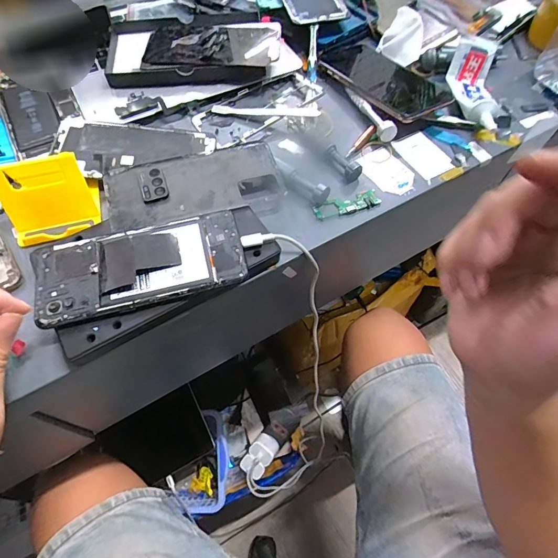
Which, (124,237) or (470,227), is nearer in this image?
(470,227)

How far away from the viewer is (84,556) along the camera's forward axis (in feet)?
1.29

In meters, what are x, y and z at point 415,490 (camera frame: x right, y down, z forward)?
(0.149, 0.232, 0.417)

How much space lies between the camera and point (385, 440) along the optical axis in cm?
45.2

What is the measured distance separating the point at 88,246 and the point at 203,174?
0.12 metres

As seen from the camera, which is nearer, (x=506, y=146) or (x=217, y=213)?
(x=217, y=213)

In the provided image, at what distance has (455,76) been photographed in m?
0.43

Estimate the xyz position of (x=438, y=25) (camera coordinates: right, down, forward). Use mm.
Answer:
(207, -329, 494)

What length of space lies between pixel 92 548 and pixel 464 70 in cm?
65.8

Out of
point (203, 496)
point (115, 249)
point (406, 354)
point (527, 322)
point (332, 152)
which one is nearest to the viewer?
point (527, 322)

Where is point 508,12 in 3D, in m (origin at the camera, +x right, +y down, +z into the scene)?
(0.305, -0.354, 0.507)

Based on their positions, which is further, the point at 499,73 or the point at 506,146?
the point at 499,73

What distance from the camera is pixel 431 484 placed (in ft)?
1.35

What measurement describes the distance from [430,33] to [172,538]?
2.251 ft

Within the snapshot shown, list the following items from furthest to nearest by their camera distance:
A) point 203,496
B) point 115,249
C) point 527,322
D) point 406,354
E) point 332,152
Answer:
point 203,496 → point 406,354 → point 332,152 → point 115,249 → point 527,322

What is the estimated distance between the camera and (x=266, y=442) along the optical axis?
681 millimetres

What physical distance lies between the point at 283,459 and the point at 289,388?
139mm

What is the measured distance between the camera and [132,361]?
671 millimetres

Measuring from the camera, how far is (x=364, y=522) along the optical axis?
45.5 cm

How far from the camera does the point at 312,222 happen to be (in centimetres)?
35.2

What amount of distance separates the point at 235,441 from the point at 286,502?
0.23 m

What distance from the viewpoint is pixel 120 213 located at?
333 mm

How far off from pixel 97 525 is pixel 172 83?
48.6 cm
